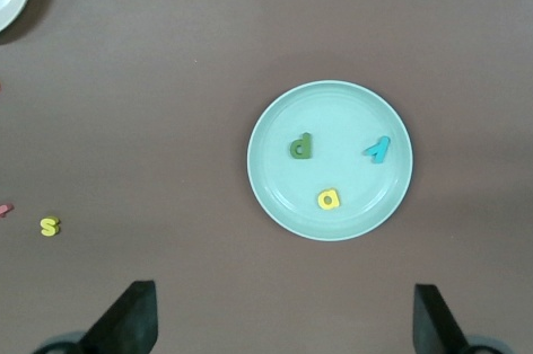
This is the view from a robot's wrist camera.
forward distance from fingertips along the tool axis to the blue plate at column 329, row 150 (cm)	38
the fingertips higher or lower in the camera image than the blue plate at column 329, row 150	lower
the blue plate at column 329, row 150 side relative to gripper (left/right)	right
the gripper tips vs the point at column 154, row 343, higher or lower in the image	higher
